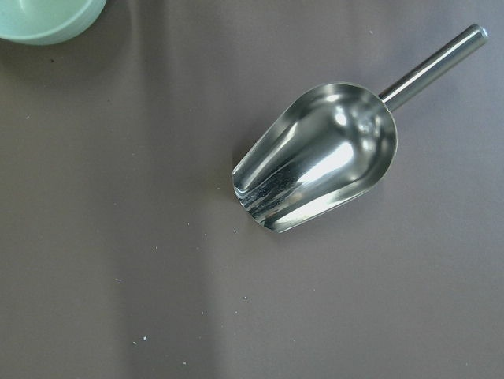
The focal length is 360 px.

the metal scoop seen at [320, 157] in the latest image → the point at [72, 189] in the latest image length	23.1 cm
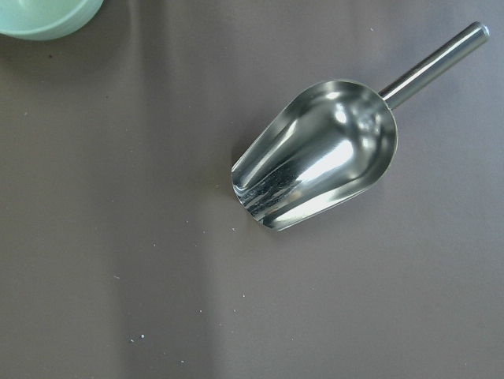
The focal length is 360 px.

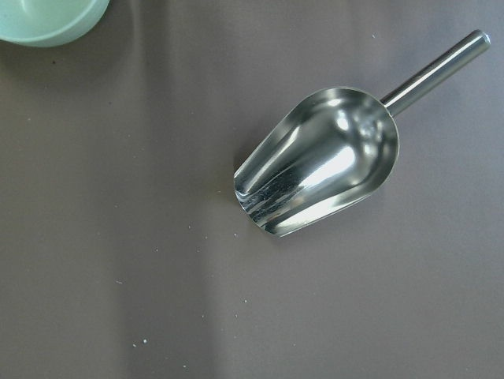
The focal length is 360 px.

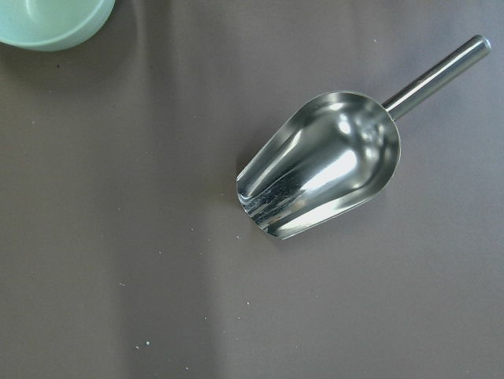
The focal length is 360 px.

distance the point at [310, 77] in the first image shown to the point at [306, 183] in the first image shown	10.2 cm
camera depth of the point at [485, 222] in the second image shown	33.7 cm
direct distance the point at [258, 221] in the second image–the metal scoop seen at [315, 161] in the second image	7.5 cm
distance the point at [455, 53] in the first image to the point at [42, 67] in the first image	36.3 cm
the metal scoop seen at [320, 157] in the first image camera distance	31.3 cm
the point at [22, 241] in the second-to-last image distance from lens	34.3 cm
